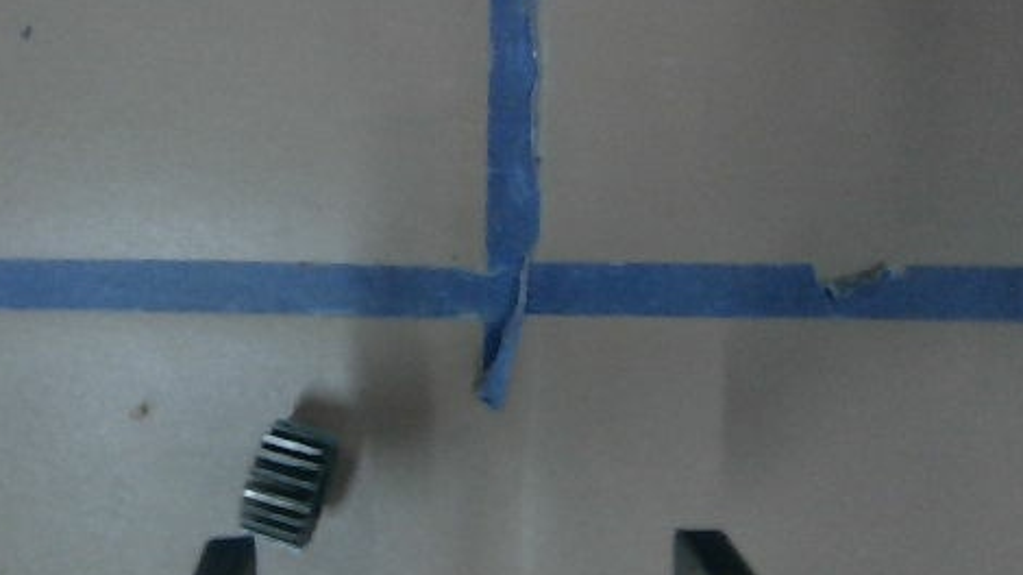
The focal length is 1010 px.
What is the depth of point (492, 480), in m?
0.194
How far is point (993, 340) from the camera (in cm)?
18.5
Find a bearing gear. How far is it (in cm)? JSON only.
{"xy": [292, 478], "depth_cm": 18.4}
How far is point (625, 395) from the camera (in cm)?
19.1
